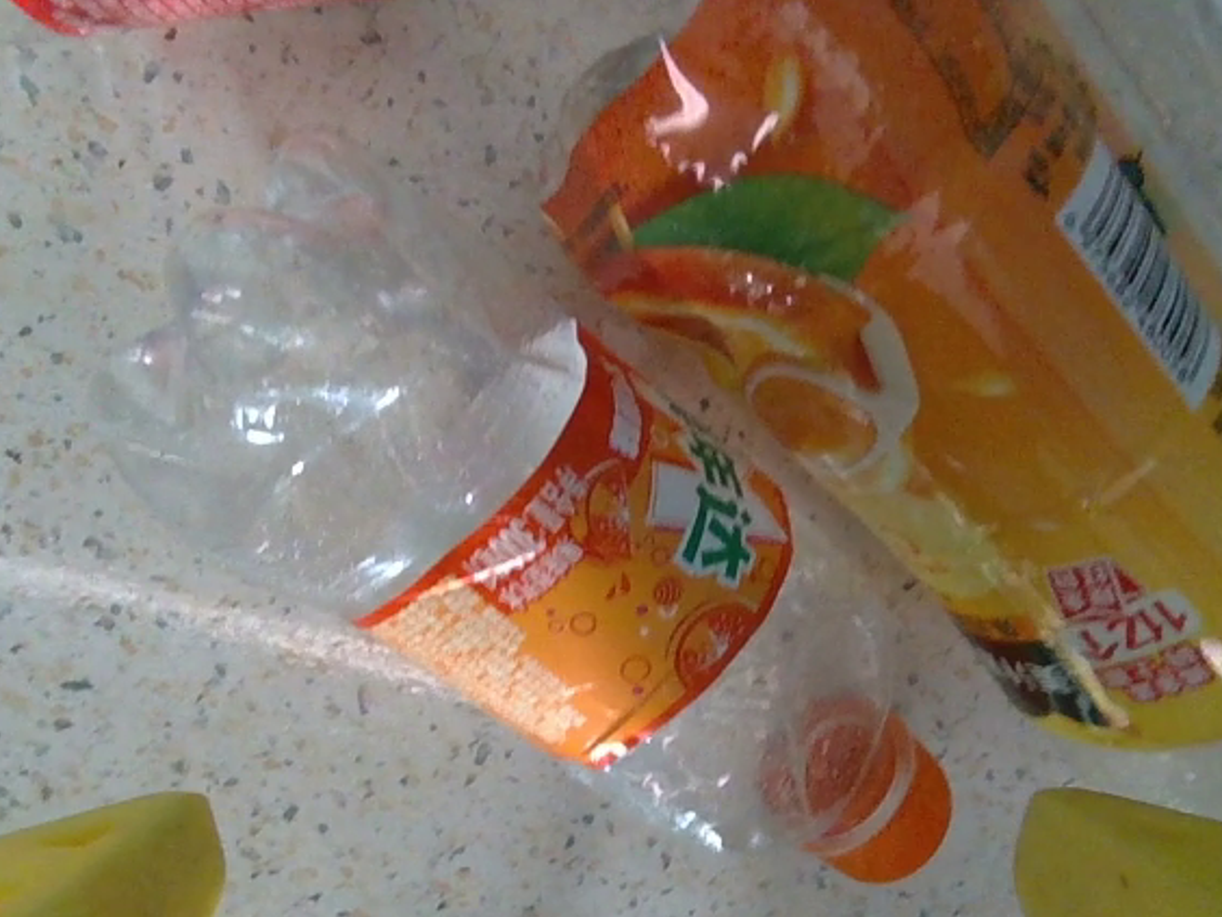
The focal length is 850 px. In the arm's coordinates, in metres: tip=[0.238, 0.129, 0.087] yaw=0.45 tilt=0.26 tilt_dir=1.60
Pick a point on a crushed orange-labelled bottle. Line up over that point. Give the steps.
Crushed orange-labelled bottle: pixel (581, 618)
Where the gripper would land: (594, 723)
Gap right in the image ~ -0.002 m
Gap up in the image ~ 0.017 m
Image right, in the arm's axes = (cos(yaw), sin(yaw)) = (cos(0.45), sin(0.45)) = (0.900, 0.435)
Image up, in the arm's axes = (-sin(yaw), cos(yaw)) = (-0.435, 0.900)
Move = gap right * image right + gap up * image up = -0.002 * (0.900, 0.435) + 0.017 * (-0.435, 0.900) = (-0.009, 0.014) m
New position = tip + move = (0.238, 0.129) + (-0.009, 0.014) = (0.229, 0.143) m
Distance to move = sqrt((-0.009)**2 + 0.014**2) = 0.017 m
Already lined up (within 0.02 m)? 0.017 < 0.02, so yes
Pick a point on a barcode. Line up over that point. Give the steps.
Barcode: pixel (1142, 250)
Where the gripper would land: (594, 723)
Gap right in the image ~ 0.070 m
Gap up in the image ~ 0.063 m
Image right, in the arm's axes = (cos(yaw), sin(yaw)) = (cos(0.45), sin(0.45)) = (0.900, 0.435)
Image up, in the arm's axes = (-sin(yaw), cos(yaw)) = (-0.435, 0.900)
Move = gap right * image right + gap up * image up = 0.070 * (0.900, 0.435) + 0.063 * (-0.435, 0.900) = (0.036, 0.087) m
New position = tip + move = (0.238, 0.129) + (0.036, 0.087) = (0.274, 0.216) m
Distance to move = sqrt(0.036**2 + 0.087**2) = 0.094 m
Already lined up (within 0.02 m)? 0.094 >= 0.02, so no
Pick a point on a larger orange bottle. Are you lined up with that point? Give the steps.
Larger orange bottle: pixel (926, 358)
Where the gripper would land: (594, 723)
Gap right in the image ~ 0.040 m
Gap up in the image ~ 0.049 m
Image right, in the arm's axes = (cos(yaw), sin(yaw)) = (cos(0.45), sin(0.45)) = (0.900, 0.435)
Image up, in the arm's axes = (-sin(yaw), cos(yaw)) = (-0.435, 0.900)
Move = gap right * image right + gap up * image up = 0.040 * (0.900, 0.435) + 0.049 * (-0.435, 0.900) = (0.015, 0.061) m
New position = tip + move = (0.238, 0.129) + (0.015, 0.061) = (0.253, 0.190) m
Distance to move = sqrt(0.015**2 + 0.061**2) = 0.063 m
Lined up (within 0.02 m)? 0.063 >= 0.02, so no
